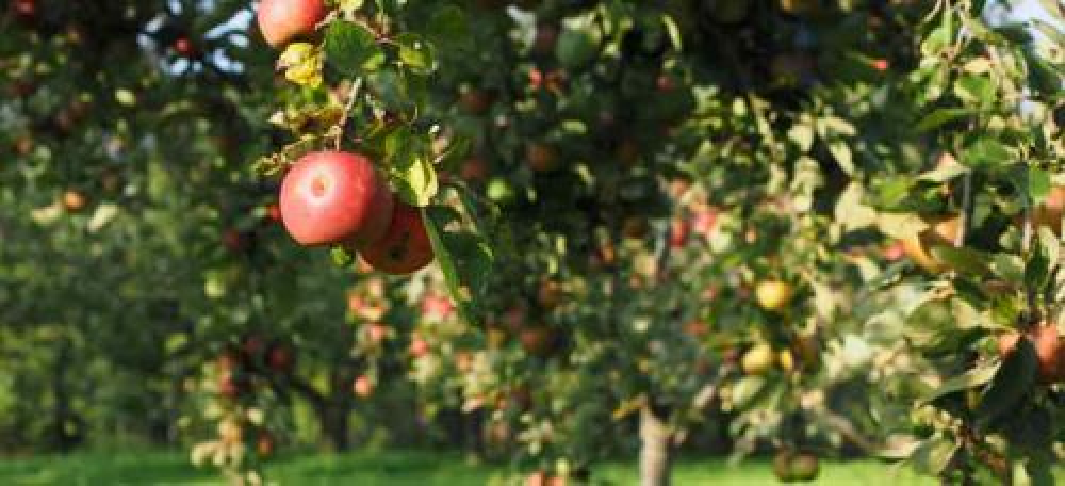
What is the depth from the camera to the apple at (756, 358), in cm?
432.4
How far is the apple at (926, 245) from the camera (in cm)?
288.3
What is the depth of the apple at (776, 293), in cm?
433.2
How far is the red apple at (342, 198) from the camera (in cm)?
168.0
